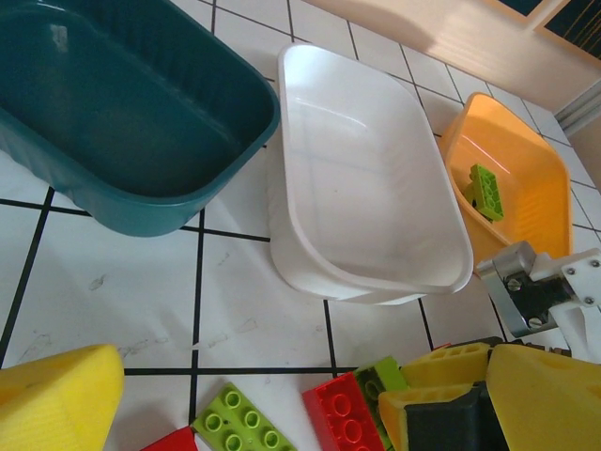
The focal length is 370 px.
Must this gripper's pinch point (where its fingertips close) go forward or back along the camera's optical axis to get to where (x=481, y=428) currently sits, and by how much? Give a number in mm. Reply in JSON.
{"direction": "forward", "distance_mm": 80}

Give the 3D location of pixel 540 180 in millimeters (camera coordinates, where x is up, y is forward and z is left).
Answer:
(62, 487, -320)

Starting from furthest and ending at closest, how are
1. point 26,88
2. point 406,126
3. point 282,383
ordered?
1. point 406,126
2. point 26,88
3. point 282,383

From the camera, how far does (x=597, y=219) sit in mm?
595

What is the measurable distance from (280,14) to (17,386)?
1.680ft

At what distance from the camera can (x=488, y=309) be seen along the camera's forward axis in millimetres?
373

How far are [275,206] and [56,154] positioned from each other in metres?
0.147

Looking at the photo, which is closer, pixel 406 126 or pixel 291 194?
pixel 291 194

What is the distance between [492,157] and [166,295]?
47.6 centimetres

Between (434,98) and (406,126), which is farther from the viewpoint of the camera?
(434,98)

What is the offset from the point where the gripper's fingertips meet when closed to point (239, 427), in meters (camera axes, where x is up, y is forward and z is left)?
(-0.081, 0.119, 0.035)

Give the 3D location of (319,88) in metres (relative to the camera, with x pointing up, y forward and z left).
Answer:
(0.145, 0.388, -0.022)

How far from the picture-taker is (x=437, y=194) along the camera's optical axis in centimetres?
33.8

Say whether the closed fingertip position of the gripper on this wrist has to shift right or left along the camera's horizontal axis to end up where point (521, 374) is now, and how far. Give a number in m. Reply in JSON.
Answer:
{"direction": "right", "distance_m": 0.048}

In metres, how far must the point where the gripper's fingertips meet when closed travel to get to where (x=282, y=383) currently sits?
0.168

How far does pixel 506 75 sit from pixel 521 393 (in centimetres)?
75.8

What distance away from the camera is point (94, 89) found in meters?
0.293

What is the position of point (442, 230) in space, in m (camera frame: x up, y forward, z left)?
(-0.003, 0.323, -0.126)

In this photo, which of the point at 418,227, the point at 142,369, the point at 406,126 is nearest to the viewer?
the point at 142,369

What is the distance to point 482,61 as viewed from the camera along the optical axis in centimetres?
65.1

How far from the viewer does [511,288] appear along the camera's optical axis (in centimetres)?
18.2

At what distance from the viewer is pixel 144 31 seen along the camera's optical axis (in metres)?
0.307

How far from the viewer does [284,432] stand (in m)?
0.231

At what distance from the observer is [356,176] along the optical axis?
380 millimetres

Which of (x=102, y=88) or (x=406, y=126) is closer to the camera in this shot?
(x=102, y=88)

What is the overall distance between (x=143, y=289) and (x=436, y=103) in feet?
1.599
